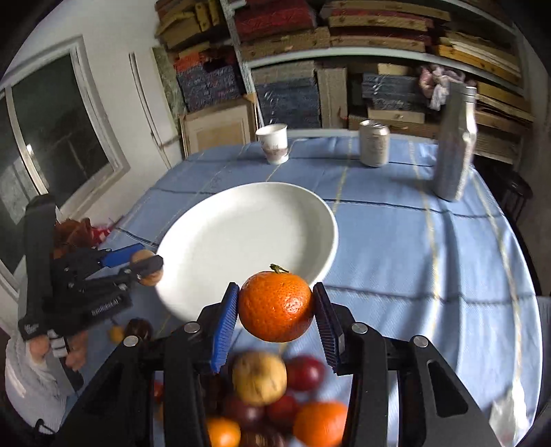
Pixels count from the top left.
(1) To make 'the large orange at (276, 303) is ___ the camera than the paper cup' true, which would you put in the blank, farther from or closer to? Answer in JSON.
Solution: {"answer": "closer to"}
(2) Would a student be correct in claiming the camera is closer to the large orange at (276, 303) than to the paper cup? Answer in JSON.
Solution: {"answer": "yes"}
